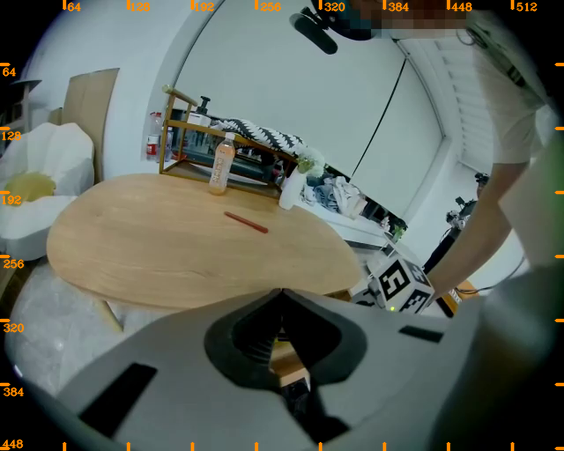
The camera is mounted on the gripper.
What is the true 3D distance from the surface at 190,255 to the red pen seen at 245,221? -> about 19.2 cm
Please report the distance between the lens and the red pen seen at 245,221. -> about 39.1 cm
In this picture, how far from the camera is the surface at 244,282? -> about 23.2 cm
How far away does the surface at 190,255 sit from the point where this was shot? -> about 22.5 cm
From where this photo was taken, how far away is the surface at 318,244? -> about 46.6 cm
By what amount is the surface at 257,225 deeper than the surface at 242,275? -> about 15.7 cm
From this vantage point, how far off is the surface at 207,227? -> about 31.0 cm
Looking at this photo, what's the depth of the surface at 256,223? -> about 42.0 cm
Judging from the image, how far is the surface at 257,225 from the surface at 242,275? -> about 18.6 cm
